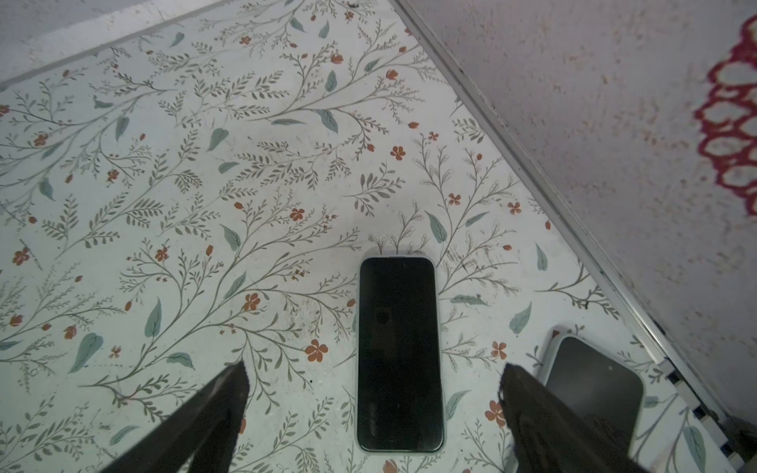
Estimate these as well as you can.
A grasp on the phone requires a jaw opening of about 2.8 inches.
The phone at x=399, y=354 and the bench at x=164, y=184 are 11.8 inches apart.
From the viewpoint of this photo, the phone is 9.1 inches away.
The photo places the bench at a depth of 11.4 inches.
